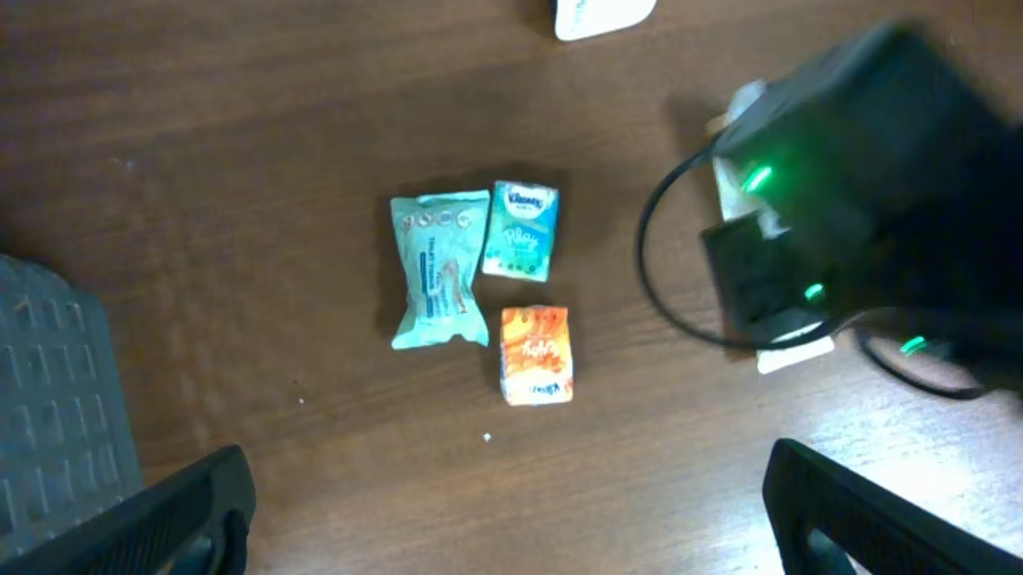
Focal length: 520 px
<question>gripper aperture needed for the orange packet at (534, 326)? In centimeters, please.</question>
<answer>5.4</answer>
<question>wondering how long the teal box at (523, 213) is
In centimeters, please.</question>
<answer>7.4</answer>
<question>How wide is the teal box at (523, 213) where the fingers would close on it? In centimeters, please.</question>
<answer>5.2</answer>
<question>Give me the direct distance from the pale green packet at (438, 221) to the orange packet at (534, 326). In centimeters, please.</question>
<answer>11.0</answer>
